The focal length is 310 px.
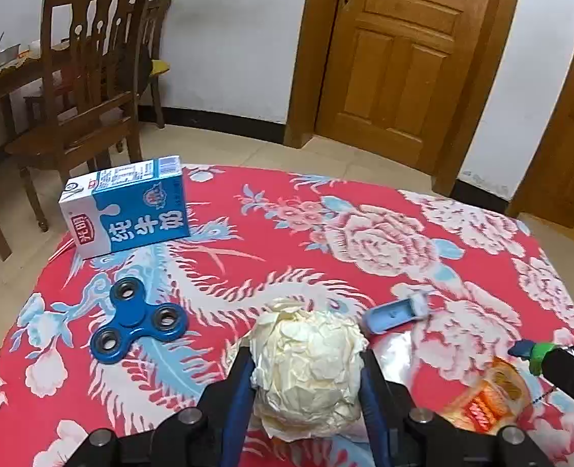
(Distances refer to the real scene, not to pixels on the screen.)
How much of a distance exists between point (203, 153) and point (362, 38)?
1.109 m

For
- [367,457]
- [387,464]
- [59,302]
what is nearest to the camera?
[387,464]

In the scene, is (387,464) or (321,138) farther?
(321,138)

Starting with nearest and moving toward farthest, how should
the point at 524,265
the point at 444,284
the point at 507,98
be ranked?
1. the point at 444,284
2. the point at 524,265
3. the point at 507,98

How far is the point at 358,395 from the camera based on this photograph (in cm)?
9.3

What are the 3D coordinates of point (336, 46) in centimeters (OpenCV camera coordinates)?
(26.4, -111.3, 159.2)

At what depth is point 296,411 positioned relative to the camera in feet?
0.282

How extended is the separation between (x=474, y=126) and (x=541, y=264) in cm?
131.2

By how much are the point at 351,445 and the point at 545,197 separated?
221.7 cm

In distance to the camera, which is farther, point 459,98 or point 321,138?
point 321,138

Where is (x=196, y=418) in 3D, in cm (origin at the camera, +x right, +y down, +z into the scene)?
(-2.5, 4.7, 6.9)

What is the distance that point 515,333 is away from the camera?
21.4 centimetres

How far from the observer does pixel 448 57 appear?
1334 millimetres

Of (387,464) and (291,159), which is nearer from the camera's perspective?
(387,464)

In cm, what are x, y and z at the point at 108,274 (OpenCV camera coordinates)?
(-14.9, 2.9, 22.8)

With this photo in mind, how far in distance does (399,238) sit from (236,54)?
1.678 metres

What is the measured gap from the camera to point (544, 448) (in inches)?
5.04

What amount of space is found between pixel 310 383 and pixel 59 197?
1.669 meters

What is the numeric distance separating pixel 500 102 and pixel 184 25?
1.785 m

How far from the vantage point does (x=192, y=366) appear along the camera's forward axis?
0.177 meters

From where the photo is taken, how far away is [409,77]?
151.0 centimetres

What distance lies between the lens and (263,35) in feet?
4.749

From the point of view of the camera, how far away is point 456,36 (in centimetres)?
124.0
